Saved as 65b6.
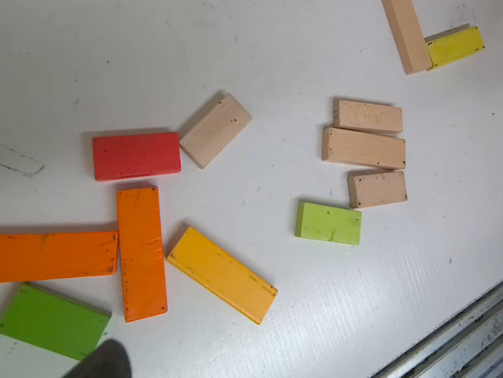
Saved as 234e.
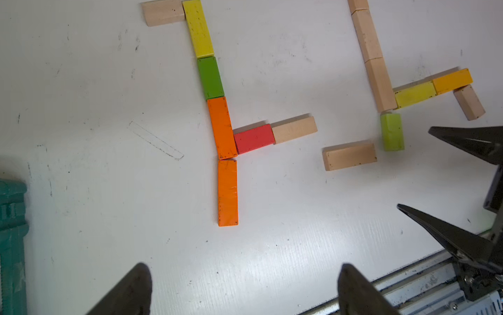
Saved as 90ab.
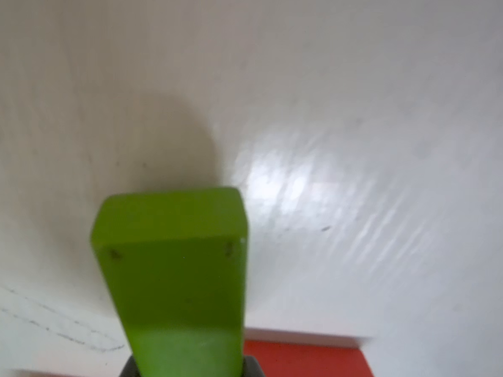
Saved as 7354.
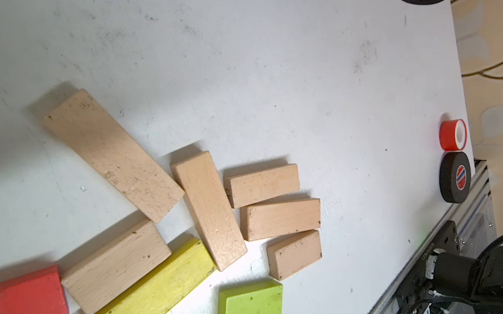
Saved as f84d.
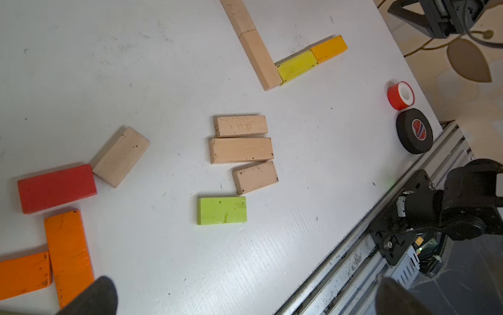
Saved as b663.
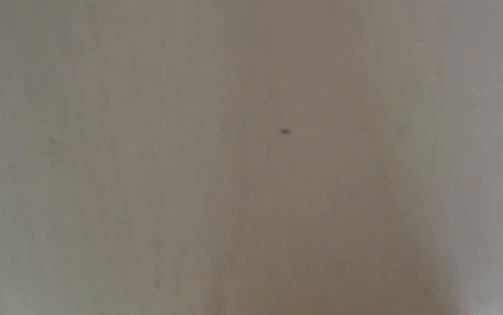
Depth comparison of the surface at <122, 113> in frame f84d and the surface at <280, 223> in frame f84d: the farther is the surface at <280, 223> in frame f84d.
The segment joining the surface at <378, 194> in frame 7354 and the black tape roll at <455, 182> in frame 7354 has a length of 20.0 centimetres.
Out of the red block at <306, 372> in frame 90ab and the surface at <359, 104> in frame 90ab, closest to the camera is the surface at <359, 104> in frame 90ab.
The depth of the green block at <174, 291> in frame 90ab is 5.8 centimetres.
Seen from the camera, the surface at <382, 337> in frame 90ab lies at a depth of 12.7 centimetres.
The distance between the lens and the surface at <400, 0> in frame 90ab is 5.5 centimetres.
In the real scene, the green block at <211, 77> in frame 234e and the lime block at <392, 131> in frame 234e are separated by 31.5 centimetres, point to point.
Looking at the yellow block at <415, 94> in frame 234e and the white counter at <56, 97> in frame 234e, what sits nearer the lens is the white counter.
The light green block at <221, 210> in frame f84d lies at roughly 31.6 centimetres from the camera.
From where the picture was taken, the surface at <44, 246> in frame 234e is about 30.2 centimetres away.
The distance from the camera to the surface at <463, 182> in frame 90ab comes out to 8.3 centimetres.
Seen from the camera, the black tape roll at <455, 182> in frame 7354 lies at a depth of 44.3 centimetres.
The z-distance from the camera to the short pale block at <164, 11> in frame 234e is 35.1 centimetres.
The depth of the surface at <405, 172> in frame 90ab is 7.7 centimetres.
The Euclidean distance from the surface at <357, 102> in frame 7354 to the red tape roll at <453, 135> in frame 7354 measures 23.4 centimetres.
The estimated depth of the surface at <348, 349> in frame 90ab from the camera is 12.9 centimetres.
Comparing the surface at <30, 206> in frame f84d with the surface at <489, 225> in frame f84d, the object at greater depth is the surface at <489, 225> in frame f84d.
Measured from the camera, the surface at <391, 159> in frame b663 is 7.9 centimetres away.
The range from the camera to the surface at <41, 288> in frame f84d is 23.0 centimetres.
